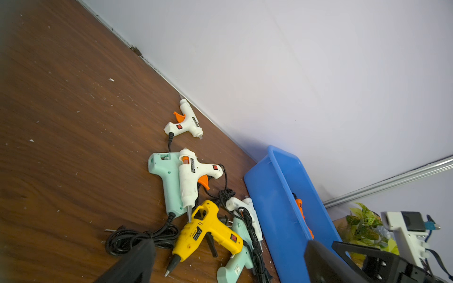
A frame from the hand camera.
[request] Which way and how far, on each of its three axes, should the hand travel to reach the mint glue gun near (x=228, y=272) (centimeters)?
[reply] Right by 0.4 cm, down by 20.9 cm, forward by 9.5 cm
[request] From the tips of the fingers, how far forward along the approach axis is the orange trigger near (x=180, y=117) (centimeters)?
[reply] 33.6 cm
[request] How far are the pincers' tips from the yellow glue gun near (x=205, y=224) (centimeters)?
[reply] 20.0 cm
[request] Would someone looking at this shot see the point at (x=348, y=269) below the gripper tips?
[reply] Yes
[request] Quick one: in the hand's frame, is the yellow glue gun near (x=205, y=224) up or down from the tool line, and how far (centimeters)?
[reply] Down by 14.4 cm
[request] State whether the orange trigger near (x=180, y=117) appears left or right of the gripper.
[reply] Left
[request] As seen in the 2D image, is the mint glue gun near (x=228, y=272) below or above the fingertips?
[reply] Below
